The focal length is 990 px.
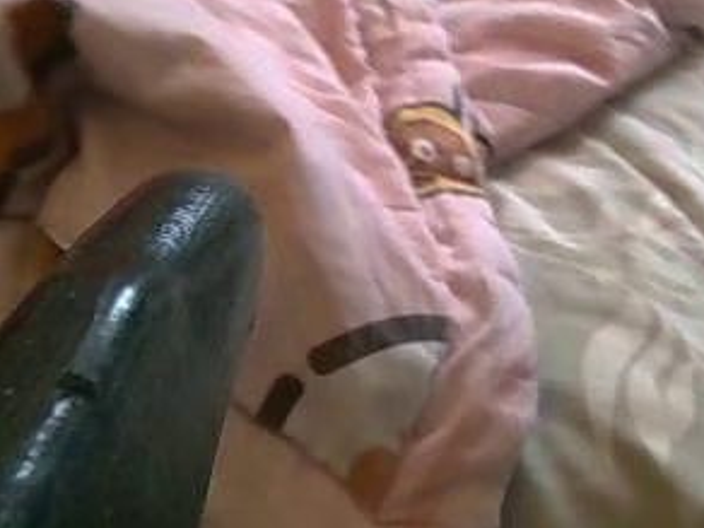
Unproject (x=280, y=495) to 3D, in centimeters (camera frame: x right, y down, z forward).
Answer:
(-2.3, 7.9, 35.1)

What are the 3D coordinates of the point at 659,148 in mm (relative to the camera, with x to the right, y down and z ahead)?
(169, -64, 518)

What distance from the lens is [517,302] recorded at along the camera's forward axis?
0.379m

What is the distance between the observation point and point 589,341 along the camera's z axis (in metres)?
0.407

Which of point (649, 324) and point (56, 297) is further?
point (649, 324)

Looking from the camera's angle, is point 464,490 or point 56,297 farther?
point 464,490

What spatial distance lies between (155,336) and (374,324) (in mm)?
270

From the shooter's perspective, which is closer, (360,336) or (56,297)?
(56,297)

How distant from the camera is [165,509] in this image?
8.1 centimetres

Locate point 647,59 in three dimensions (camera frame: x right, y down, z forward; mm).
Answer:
(174, -121, 551)

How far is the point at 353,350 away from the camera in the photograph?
1.124 feet

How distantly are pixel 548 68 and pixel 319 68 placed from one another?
0.135 metres

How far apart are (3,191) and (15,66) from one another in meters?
0.046

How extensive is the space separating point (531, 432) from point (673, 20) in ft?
1.048

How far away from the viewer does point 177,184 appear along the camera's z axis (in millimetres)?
99

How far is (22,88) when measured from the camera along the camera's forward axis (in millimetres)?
368

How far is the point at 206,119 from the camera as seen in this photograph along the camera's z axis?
0.358 metres

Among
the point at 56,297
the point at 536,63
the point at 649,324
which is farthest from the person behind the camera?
the point at 536,63

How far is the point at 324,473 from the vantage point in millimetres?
351

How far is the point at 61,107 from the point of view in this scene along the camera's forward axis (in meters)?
0.373

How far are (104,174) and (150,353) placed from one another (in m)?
0.302

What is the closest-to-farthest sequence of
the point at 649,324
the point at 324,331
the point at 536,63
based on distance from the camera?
the point at 324,331, the point at 649,324, the point at 536,63

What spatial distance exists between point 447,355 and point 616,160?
0.673 ft
